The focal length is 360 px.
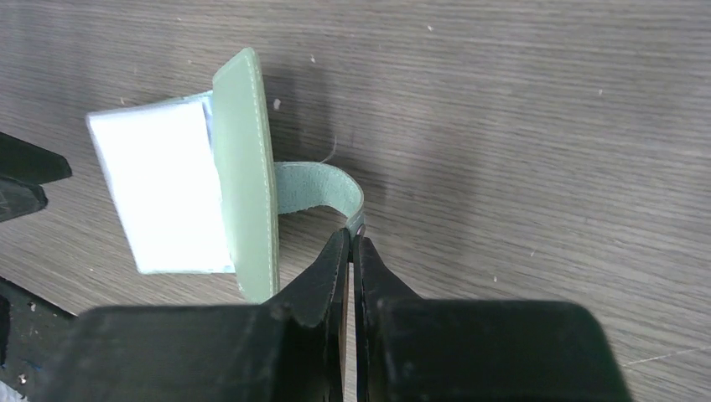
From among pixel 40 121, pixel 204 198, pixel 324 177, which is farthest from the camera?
pixel 40 121

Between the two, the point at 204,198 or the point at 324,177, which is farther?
the point at 204,198

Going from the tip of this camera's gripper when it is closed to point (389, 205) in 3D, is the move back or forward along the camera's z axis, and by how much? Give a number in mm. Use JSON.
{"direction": "forward", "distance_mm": 22}

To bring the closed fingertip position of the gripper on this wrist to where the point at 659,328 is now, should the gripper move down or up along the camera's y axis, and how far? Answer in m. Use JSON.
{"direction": "down", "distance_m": 0.032}

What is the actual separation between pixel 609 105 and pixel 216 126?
0.546ft

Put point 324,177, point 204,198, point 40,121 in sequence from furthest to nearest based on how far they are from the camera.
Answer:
point 40,121 > point 204,198 > point 324,177

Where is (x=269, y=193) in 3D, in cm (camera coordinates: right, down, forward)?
(-3.7, -0.4, 15.2)

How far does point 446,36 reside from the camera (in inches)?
5.88

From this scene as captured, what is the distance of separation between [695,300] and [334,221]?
148 millimetres

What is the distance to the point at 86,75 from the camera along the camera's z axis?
23.3 cm

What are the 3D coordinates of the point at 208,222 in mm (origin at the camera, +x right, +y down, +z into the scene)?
(-81, 11, 196)

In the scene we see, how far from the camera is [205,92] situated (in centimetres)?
19.9

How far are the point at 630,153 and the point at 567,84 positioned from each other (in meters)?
0.035

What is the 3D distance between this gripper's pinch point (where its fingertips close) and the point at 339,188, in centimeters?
3.1

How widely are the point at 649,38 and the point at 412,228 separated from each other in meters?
0.112

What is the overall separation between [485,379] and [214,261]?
194 mm

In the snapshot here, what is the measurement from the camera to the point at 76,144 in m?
0.248

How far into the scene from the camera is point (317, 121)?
178 millimetres

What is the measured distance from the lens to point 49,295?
293mm

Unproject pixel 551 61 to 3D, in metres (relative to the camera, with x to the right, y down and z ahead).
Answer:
(0.074, -0.054, 0.137)

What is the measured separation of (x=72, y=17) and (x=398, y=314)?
0.298 m

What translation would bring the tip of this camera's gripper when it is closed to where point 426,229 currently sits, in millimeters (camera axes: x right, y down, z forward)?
(35, -4, 17)

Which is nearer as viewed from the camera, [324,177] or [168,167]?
[324,177]

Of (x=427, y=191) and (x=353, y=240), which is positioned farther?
(x=427, y=191)

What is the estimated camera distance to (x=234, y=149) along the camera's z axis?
162 mm

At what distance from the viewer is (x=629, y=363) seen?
0.474 ft

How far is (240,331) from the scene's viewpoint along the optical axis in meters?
0.032
